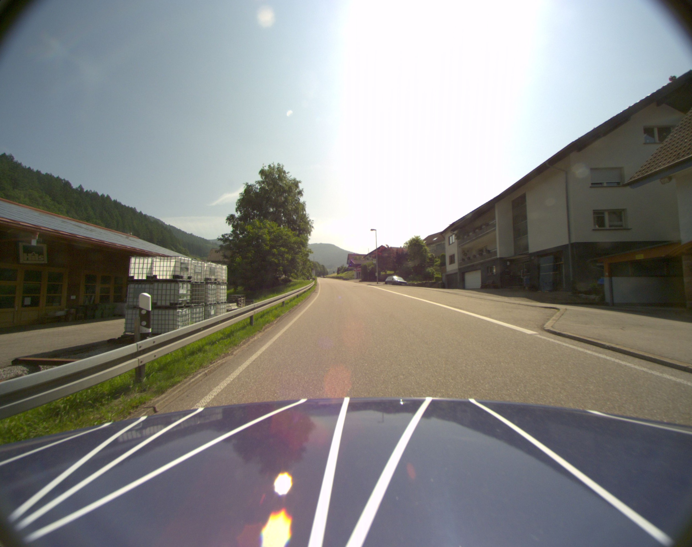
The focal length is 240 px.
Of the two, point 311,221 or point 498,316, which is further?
point 311,221

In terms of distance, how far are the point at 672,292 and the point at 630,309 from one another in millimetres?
2241

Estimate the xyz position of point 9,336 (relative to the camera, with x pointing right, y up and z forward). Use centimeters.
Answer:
(-1620, -291, 1165)

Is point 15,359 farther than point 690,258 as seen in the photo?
No

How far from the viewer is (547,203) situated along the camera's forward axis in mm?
17574

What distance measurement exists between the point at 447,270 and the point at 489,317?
94.5 feet

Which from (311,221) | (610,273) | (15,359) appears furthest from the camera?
(311,221)

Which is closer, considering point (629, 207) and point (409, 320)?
point (409, 320)

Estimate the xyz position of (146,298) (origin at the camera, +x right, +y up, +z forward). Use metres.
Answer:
(-8.85, -0.97, 10.73)

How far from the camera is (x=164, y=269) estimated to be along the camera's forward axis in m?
10.5

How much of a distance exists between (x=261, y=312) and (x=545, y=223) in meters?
20.6

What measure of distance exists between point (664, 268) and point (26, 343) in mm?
29863

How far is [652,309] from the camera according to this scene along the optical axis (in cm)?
1178

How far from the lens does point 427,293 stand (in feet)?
64.2

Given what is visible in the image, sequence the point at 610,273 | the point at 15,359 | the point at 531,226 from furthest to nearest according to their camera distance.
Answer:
the point at 531,226
the point at 610,273
the point at 15,359

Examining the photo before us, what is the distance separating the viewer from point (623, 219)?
603 inches

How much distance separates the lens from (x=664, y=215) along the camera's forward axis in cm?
1498

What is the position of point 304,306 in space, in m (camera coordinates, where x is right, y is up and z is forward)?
(-2.32, -1.66, 13.24)

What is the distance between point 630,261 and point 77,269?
32859mm

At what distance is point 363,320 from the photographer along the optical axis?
895 cm

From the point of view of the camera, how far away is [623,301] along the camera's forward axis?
11997 mm

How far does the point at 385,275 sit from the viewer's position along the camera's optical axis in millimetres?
50111

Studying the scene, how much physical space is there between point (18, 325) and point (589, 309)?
3050 centimetres
